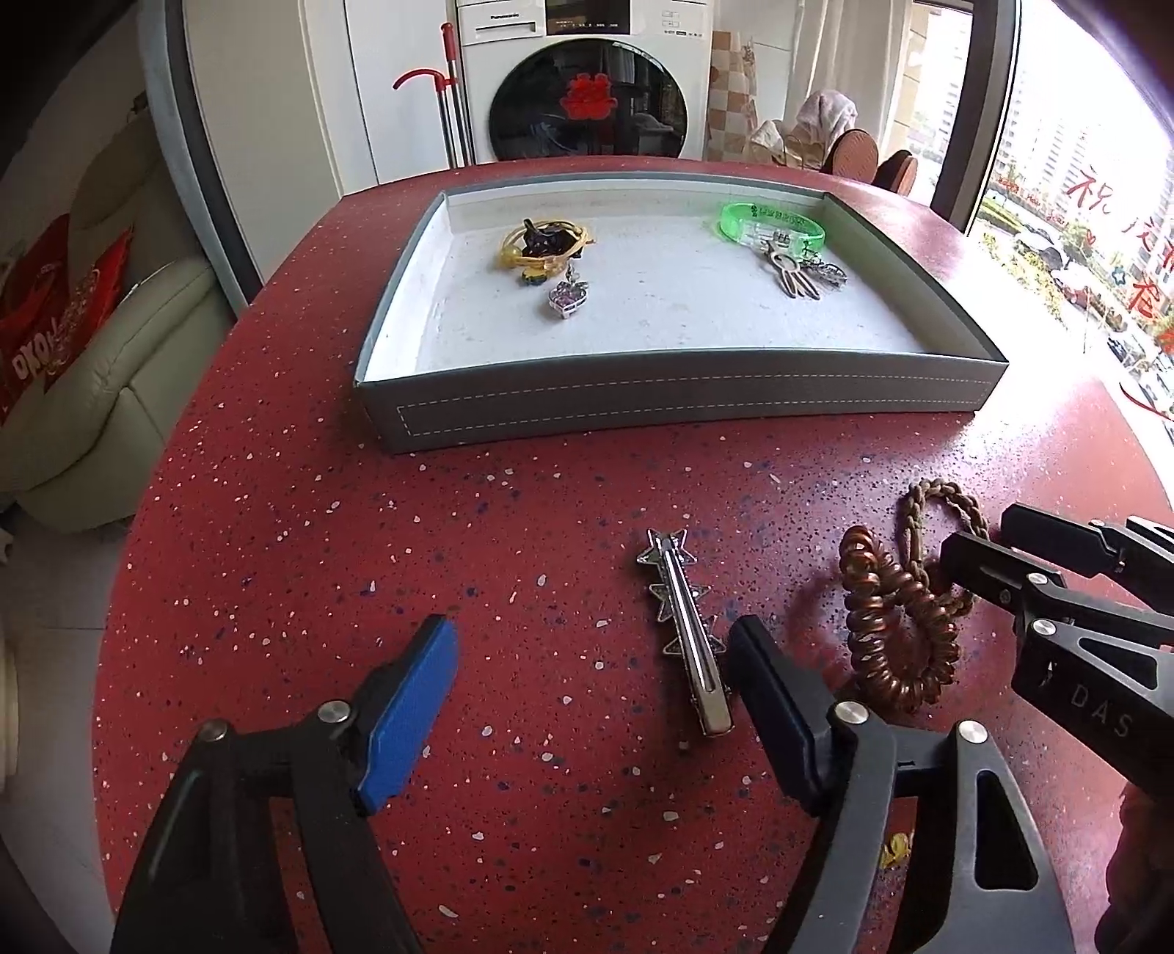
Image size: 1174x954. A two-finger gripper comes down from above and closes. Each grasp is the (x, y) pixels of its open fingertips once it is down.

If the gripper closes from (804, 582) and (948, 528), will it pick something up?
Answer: No

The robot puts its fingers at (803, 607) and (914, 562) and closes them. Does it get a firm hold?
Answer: Yes

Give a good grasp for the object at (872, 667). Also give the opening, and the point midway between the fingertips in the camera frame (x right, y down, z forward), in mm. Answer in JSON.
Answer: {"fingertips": [[811, 664], [938, 591]], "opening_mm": 59, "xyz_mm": [90, 38, 115]}

